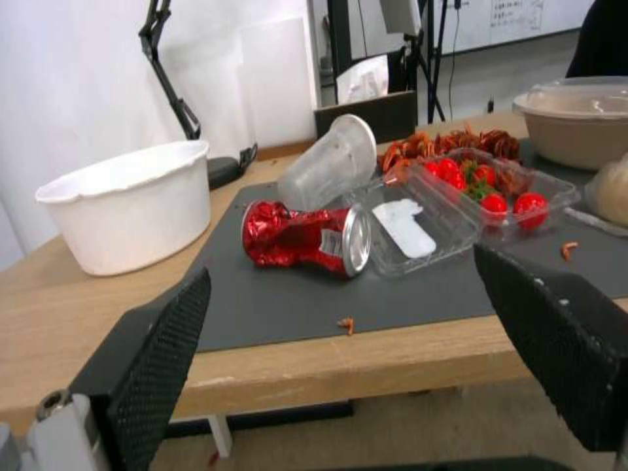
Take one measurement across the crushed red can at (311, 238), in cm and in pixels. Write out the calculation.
True size ≈ 14.0 cm
Edge pixels: (242, 236), (370, 241)
Apparent size = √((370 − 242)² + (241 − 236)²) = 128 px
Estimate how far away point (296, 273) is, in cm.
34.3
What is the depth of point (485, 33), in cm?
227.1
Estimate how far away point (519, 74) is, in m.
2.515
